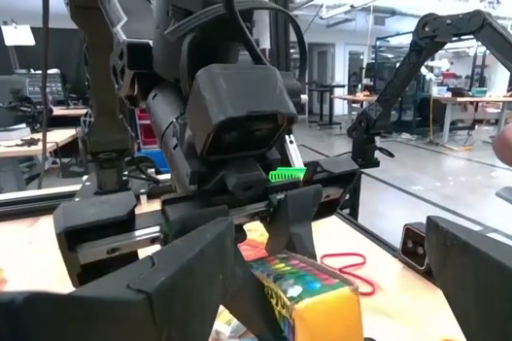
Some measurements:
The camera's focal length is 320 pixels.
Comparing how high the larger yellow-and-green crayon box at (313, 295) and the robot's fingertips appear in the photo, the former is lower.
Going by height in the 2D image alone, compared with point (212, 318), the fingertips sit higher.
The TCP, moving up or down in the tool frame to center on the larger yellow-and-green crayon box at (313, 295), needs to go 3.5 cm down.
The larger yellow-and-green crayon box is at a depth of 13.0 cm.
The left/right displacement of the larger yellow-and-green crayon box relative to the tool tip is 0.6 cm to the left.
